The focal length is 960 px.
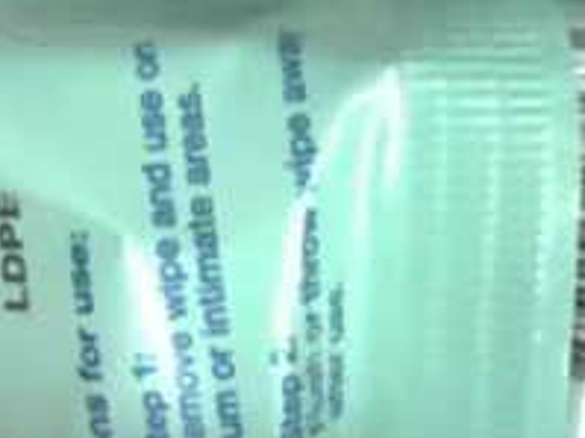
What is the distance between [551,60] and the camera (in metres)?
0.06

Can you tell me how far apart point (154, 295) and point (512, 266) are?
24mm

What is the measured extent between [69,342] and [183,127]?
0.052ft

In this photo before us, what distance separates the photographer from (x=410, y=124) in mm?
63

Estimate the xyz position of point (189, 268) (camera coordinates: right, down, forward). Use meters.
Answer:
(-0.006, 0.003, 0.061)

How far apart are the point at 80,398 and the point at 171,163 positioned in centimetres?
1.7

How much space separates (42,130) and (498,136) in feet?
0.10

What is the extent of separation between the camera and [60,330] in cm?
6.1

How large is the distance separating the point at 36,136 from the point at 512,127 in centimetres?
3.1

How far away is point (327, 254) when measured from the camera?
0.06 m

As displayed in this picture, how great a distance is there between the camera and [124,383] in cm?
6.2

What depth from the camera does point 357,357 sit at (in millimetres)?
66

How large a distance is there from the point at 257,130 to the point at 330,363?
0.66 inches

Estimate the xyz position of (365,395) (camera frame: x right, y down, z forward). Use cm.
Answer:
(0.5, 1.3, 6.7)

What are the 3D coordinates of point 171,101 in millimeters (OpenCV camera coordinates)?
(-7, -7, 59)

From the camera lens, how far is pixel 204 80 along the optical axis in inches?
2.31

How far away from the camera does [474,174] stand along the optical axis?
64mm

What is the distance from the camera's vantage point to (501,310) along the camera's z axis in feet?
0.22
